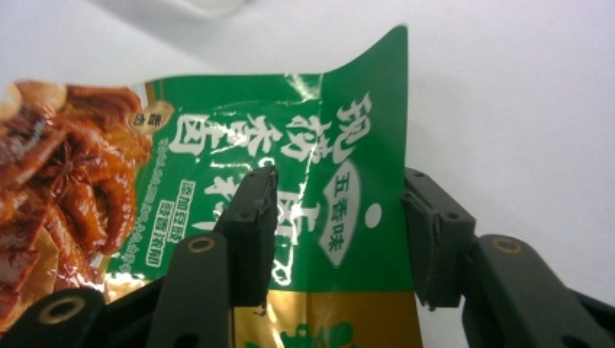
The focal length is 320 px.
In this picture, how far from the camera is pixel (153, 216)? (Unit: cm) approx. 13.3cm
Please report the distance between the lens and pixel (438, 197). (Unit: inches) approx. 3.1in
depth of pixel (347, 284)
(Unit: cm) approx. 11.3cm
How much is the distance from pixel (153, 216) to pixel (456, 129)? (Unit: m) approx. 0.146m
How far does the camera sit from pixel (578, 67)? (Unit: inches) approx. 6.3in
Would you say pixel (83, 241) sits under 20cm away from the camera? yes
